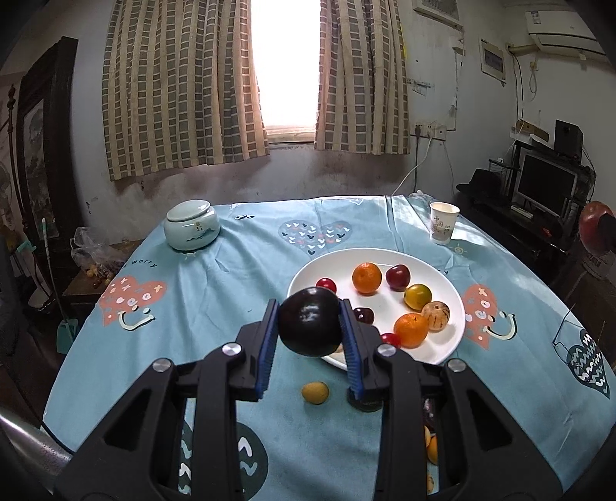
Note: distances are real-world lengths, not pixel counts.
**What's the as-the-crow-flies distance from the spot at pixel 236,383 to the spot at pixel 128,262?**
534 millimeters

**For this image, is the camera closer to the spot at pixel 234,390 or not, when compared with the spot at pixel 128,262?**
Yes

**From where this photo was taken, how far away is the spot at pixel 250,46?**
735 millimeters

**Where along the depth axis is the spot at pixel 263,321, counting from the camera?**
99 millimeters

**How far from the camera would you say the spot at pixel 330,172 is?**
1145 millimeters

**The spot at pixel 236,383 and the spot at pixel 151,167: which is further from the camera?**
The spot at pixel 151,167

**What's the straight distance from the spot at pixel 250,46 over to the spot at pixel 330,172?**
743 millimeters

**Q: distance between the spot at pixel 263,321 and the spot at pixel 234,390?**
37 millimeters

